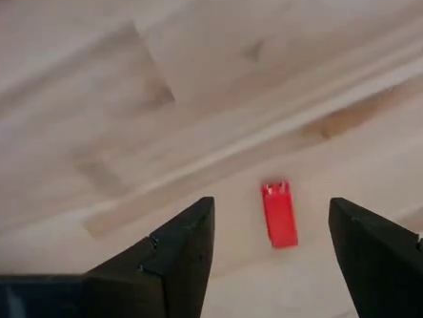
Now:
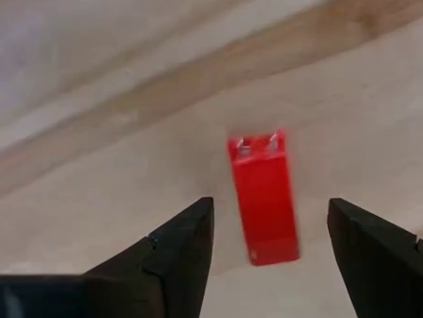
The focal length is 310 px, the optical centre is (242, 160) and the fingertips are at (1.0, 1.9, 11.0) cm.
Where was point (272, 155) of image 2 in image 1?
[283, 193]
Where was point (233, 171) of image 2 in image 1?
[263, 201]
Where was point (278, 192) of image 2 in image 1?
[287, 212]
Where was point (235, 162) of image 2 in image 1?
[264, 197]
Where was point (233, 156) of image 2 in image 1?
[263, 193]
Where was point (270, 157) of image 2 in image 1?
[281, 195]
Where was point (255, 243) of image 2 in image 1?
[274, 237]
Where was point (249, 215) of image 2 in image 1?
[270, 223]
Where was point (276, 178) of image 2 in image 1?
[286, 205]
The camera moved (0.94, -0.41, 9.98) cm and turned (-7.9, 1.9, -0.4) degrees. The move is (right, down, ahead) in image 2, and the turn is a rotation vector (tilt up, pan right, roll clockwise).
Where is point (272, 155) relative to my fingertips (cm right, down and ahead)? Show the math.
Match in image 1: (283, 193)
Lens distortion: small
With the camera's turn undone = (283, 193) rotated by (7.9, -1.9, 0.4) degrees = (272, 150)
Disparity in y = 150 - 155 = -5 px, too small to triangulate
Depth ≈ 9.1 cm
Right of the camera = (x - centre x) * depth / focal length = (272 - 242) * 9.1 / 310 = 0.9 cm
Down from the camera = (y - centre y) * depth / focal length = (155 - 160) * 9.1 / 310 = -0.1 cm
Offset = (right, down, depth) - fingertips = (0.9, -0.1, 9.1) - (1.0, 1.9, 11.0) = (-0.1, -2.0, -1.9) cm
Would the fingertips close on that exact spot? no
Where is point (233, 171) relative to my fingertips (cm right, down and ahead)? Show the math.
Match in image 1: (263, 201)
Lens distortion: small, but the parallax is too slight for a reliable depth
Depth ≈ 9.3 cm
Right of the camera = (x - centre x) * depth / focal length = (233 - 242) * 9.3 / 310 = -0.3 cm
Down from the camera = (y - centre y) * depth / focal length = (171 - 160) * 9.3 / 310 = 0.3 cm
Offset = (right, down, depth) - fingertips = (-0.3, 0.3, 9.3) - (1.0, 1.9, 11.0) = (-1.3, -1.6, -1.7) cm
Would the fingertips close on that exact spot? no
